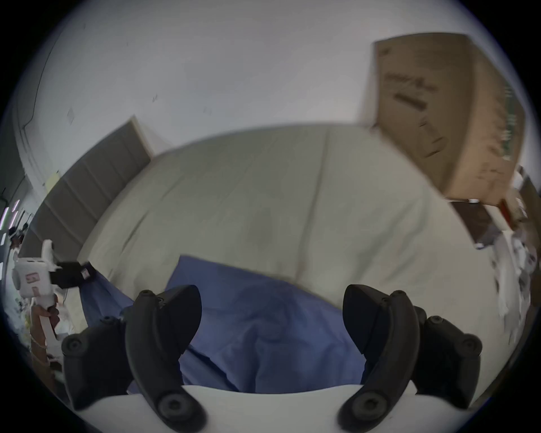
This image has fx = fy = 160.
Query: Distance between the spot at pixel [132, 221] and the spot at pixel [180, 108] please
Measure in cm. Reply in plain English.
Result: Roughly 71.7cm in a straight line.
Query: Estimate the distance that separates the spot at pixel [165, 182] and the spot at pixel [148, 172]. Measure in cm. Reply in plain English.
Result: The distance is about 33.9cm.
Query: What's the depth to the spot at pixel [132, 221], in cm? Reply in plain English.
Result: It's roughly 41.7cm from the lens.
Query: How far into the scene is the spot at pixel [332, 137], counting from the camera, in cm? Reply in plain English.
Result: That's 55.5cm.
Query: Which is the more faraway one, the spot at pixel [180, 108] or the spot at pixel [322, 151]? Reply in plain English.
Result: The more distant is the spot at pixel [180, 108].
